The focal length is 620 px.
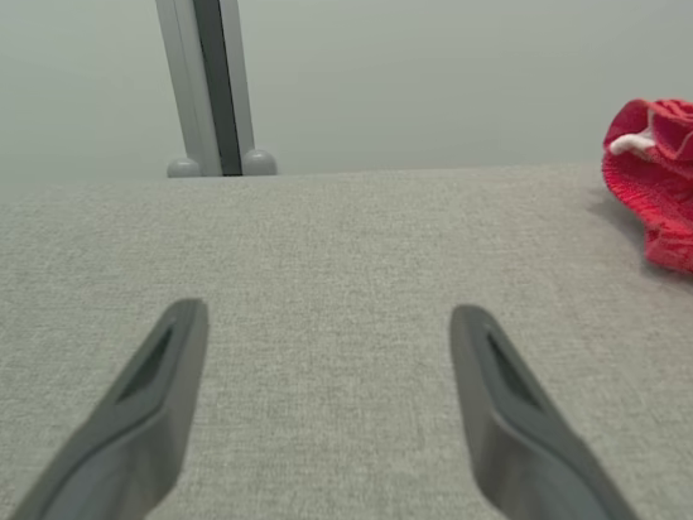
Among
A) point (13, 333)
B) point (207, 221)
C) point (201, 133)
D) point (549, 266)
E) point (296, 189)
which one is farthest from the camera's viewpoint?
point (201, 133)

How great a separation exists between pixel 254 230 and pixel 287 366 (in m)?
0.112

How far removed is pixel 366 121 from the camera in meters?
0.700

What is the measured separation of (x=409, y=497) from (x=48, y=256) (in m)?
0.213

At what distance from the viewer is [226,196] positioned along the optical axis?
1.162 ft

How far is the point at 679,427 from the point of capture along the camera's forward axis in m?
0.182

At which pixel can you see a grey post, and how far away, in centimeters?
(200, 3), 65.2 centimeters

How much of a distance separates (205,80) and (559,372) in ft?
1.903

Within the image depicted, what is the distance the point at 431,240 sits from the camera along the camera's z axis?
0.288 meters

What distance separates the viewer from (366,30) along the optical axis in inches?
25.74

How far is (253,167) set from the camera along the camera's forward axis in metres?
0.723

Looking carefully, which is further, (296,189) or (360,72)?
(360,72)

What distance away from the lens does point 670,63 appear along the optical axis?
0.669 metres

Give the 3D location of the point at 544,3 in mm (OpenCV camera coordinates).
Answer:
(196, -255, 641)

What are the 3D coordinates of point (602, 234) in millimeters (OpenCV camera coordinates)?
(120, -12, 291)

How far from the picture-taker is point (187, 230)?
0.308 m

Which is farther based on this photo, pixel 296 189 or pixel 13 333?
pixel 296 189

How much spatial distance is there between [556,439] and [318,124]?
2.141 feet
